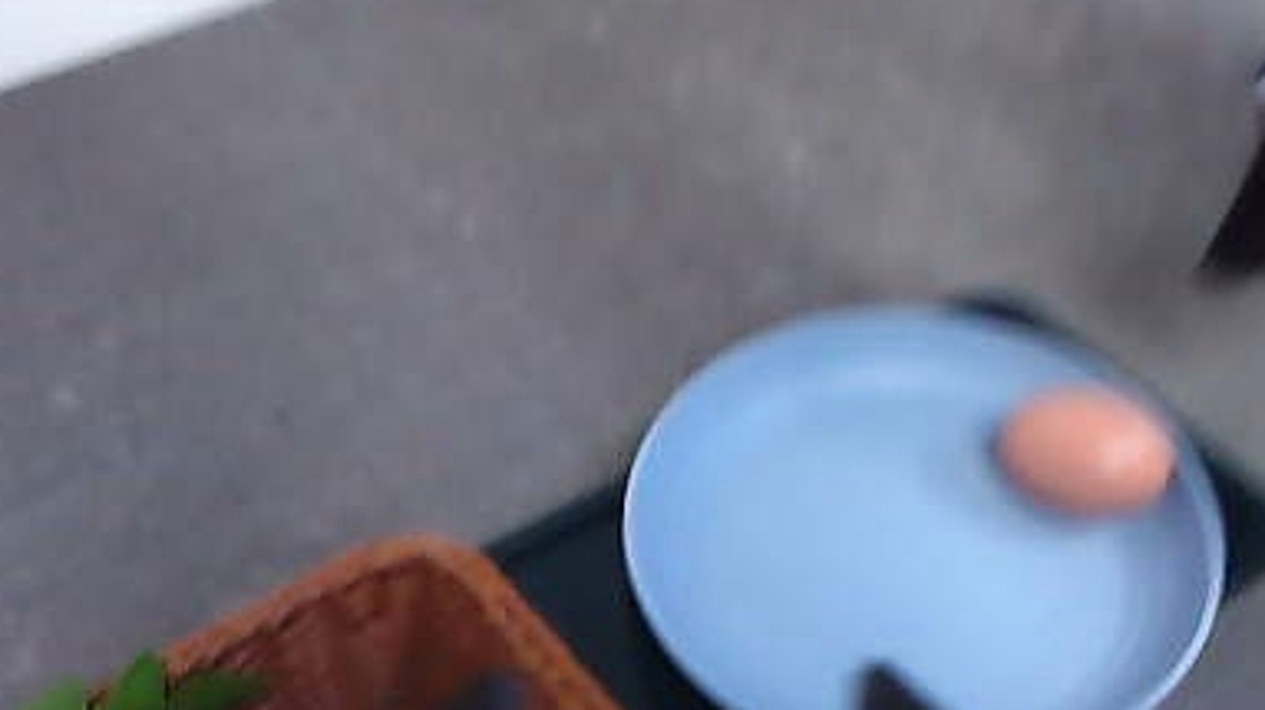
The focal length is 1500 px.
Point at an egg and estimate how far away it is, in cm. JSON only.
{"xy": [1084, 447], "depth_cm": 54.1}
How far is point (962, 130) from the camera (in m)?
0.72
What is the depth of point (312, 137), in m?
0.72
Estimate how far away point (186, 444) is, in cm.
58.4
